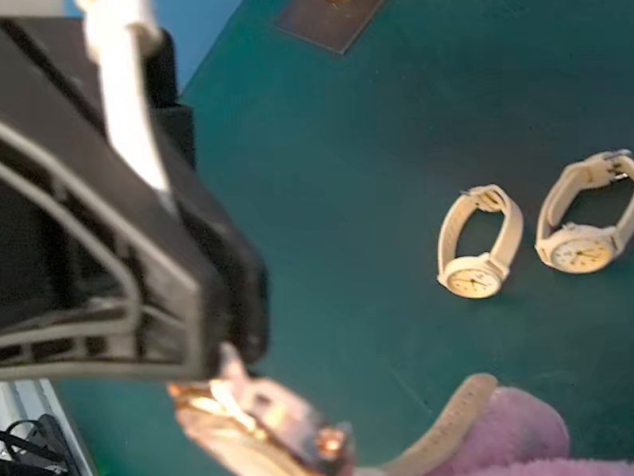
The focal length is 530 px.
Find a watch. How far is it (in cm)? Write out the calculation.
Location: (577, 247)
Edge pixels: (564, 271), (620, 150)
Size in pixels = sqrt((620 - 564)**2 + (271 - 150)**2) = 133 px
Real size ~ 7.5 cm
Distance from the camera = focal length * real size / size in pixels = 530 * 7.5 / 133 = 29.9 cm
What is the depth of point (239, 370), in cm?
7.9
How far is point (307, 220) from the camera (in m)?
0.461
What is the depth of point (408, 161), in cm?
42.2
